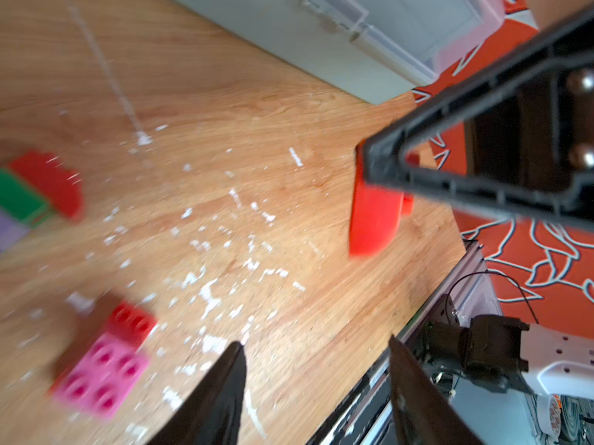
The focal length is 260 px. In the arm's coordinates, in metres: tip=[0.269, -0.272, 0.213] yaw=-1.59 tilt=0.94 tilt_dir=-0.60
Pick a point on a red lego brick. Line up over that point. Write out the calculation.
Red lego brick: pixel (37, 168)
Where the gripper would land: (188, 311)
Gap right in the image ≈ -0.116 m
Gap up in the image ≈ 0.096 m
Image right, in the arm's axes = (cos(yaw), sin(yaw)) = (cos(-1.59), sin(-1.59)) = (-0.019, -1.000)
Image up, in the arm's axes = (-sin(yaw), cos(yaw)) = (1.000, -0.019)
Move = gap right × image right + gap up × image up = -0.116 × (-0.019, -1.000) + 0.096 × (1.000, -0.019) = (0.098, 0.114) m
Goal = tip + move = (0.269, -0.272) + (0.098, 0.114) = (0.367, -0.158) m
Distance to move = √(0.098² + 0.114²) = 0.150 m
Lined up before moving (within 0.02 m)? 0.150 ≥ 0.02, so no
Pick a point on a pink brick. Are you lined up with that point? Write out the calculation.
Pink brick: pixel (93, 388)
Where the gripper would land: (188, 311)
Gap right in the image ≈ -0.061 m
Gap up in the image ≈ -0.043 m
Image right, in the arm's axes = (cos(yaw), sin(yaw)) = (cos(-1.59), sin(-1.59)) = (-0.019, -1.000)
Image up, in the arm's axes = (-sin(yaw), cos(yaw)) = (1.000, -0.019)
Move = gap right × image right + gap up × image up = -0.061 × (-0.019, -1.000) + (-0.043) × (1.000, -0.019) = (-0.042, 0.062) m
Goal = tip + move = (0.269, -0.272) + (-0.042, 0.062) = (0.227, -0.210) m
Distance to move = √((-0.042)² + 0.062²) = 0.075 m
Lined up (within 0.02 m)? 0.075 ≥ 0.02, so no
